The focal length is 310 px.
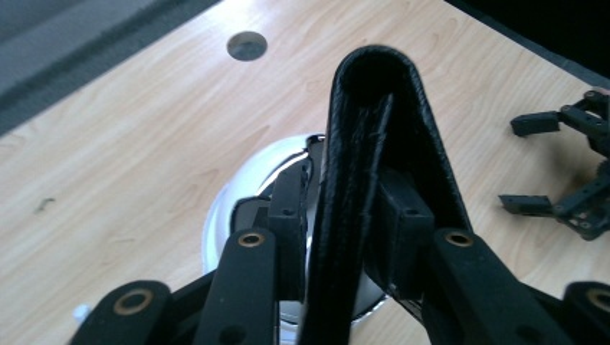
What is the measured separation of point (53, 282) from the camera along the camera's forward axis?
0.877ft

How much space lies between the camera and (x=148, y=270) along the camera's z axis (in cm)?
27.3

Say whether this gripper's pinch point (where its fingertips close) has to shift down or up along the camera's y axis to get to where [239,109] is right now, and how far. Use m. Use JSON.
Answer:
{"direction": "up", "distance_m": 0.076}

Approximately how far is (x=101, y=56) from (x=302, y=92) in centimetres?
111.1

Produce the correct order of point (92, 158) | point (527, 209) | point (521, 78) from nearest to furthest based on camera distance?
point (527, 209)
point (92, 158)
point (521, 78)

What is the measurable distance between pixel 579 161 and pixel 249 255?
1.320 feet

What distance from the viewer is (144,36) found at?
1.167 meters

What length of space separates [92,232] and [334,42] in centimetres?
33.4

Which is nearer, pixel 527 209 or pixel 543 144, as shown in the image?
pixel 527 209

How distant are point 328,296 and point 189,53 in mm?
369

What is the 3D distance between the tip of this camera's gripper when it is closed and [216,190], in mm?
215

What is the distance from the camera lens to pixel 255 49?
14.89 inches

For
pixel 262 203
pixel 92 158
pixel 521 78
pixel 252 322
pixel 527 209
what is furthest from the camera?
pixel 521 78

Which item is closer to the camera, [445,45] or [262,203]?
[262,203]

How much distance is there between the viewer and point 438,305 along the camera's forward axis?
6.8 cm

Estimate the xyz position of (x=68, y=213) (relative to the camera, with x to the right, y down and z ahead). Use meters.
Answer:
(-0.224, 0.038, 0.292)

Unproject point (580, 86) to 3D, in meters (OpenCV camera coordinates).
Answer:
(0.331, -0.103, 0.373)

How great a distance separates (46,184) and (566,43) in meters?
1.515

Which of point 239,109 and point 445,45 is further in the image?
point 445,45

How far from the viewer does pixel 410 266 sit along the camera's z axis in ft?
0.254

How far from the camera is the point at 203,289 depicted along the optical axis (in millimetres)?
69

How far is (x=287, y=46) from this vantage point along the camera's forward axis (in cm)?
38.2

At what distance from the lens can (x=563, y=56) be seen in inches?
44.76

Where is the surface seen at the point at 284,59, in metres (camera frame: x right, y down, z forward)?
(-0.025, -0.136, 0.373)

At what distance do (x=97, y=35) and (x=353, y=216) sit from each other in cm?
143.4

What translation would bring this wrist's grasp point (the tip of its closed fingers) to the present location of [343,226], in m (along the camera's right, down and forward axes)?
(0.001, 0.007, -0.029)

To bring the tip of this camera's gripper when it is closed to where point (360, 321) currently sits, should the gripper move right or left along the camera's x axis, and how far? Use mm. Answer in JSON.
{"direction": "right", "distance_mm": 37}
